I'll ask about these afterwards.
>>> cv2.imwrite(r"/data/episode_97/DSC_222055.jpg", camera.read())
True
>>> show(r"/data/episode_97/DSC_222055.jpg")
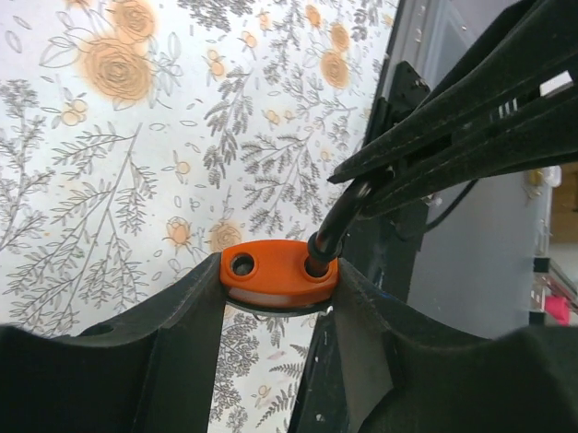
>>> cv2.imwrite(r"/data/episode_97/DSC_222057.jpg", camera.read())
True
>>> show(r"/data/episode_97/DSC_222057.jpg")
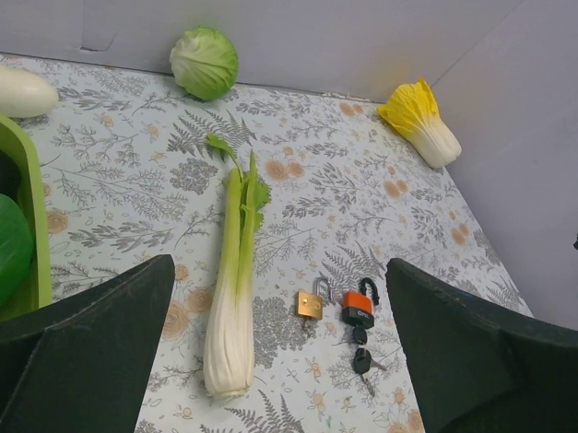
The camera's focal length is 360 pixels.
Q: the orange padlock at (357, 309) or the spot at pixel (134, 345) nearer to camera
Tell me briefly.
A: Should be the spot at pixel (134, 345).
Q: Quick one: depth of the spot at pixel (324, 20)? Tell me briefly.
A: It's about 60.5 cm away.
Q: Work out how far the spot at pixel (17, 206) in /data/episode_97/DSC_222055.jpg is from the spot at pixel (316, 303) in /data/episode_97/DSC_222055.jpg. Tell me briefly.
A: It's about 18.2 cm.
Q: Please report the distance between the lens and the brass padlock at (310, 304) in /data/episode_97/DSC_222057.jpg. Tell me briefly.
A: 47.2 cm from the camera.
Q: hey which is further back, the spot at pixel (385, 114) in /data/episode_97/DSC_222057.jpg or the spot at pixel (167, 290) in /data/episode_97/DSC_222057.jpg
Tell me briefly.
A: The spot at pixel (385, 114) in /data/episode_97/DSC_222057.jpg, by depth.
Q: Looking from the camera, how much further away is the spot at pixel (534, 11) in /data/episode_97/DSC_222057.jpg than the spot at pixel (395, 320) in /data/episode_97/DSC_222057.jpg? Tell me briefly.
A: Roughly 60.1 cm farther from the camera.
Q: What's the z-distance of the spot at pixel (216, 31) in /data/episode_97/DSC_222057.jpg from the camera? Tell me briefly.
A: Approximately 52.6 cm.
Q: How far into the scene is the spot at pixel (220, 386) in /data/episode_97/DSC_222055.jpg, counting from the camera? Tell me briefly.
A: Estimated at 26.7 cm.
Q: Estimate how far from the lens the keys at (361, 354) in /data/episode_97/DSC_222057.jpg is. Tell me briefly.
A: Roughly 47.6 cm from the viewpoint.
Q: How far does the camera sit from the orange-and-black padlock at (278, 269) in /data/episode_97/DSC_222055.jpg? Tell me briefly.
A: The orange-and-black padlock at (278, 269) in /data/episode_97/DSC_222055.jpg sits about 12.7 cm away.
